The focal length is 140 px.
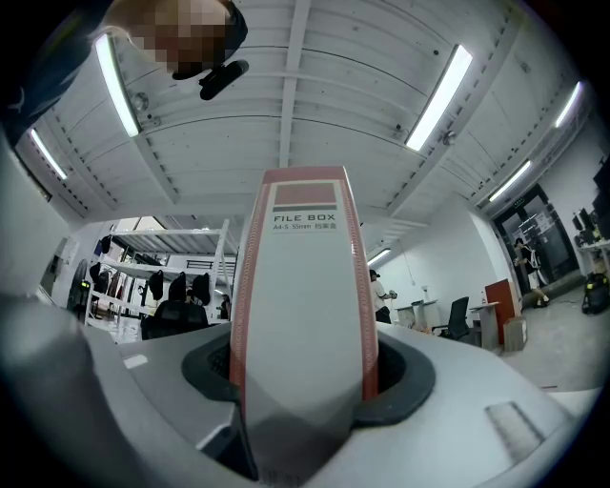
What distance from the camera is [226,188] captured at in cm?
206.6

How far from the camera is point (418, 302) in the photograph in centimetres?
262.0

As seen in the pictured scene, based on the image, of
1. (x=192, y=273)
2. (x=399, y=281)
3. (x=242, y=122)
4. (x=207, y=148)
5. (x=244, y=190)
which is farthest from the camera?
(x=399, y=281)

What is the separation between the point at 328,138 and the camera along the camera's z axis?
149.2cm

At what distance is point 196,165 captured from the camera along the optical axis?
1.620 meters

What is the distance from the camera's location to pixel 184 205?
6.578ft

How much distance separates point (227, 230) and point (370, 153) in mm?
1994

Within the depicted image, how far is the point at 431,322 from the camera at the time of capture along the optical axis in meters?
2.204

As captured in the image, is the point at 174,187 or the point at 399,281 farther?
the point at 399,281

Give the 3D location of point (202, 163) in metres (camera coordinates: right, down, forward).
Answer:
(-1.413, -1.130, 1.614)

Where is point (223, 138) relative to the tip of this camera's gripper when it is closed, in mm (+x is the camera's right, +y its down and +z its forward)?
(-964, -1329, 1272)

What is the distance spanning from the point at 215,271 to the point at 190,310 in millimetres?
443

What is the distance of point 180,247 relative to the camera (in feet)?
5.312

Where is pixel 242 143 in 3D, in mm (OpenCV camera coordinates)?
(-753, -1235, 1478)

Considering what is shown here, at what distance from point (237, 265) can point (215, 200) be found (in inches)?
47.87

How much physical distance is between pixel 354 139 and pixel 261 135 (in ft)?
3.626

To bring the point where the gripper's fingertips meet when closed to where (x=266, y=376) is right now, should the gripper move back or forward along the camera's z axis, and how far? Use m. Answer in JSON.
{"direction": "back", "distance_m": 0.049}

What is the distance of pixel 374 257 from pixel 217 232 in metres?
3.958

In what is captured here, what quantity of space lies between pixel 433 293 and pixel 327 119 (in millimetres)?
3654

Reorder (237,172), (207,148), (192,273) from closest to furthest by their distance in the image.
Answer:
(192,273), (207,148), (237,172)

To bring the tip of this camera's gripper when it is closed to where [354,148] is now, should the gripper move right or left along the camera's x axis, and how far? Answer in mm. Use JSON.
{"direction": "right", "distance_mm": 638}

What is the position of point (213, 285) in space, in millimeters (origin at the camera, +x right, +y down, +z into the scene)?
(-787, 352, 1106)

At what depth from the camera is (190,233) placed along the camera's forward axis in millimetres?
1277

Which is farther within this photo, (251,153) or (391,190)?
(391,190)

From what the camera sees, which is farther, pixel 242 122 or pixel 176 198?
pixel 176 198

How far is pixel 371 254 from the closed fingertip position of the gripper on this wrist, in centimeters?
467.0

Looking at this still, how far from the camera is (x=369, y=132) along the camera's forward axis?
1.376 m
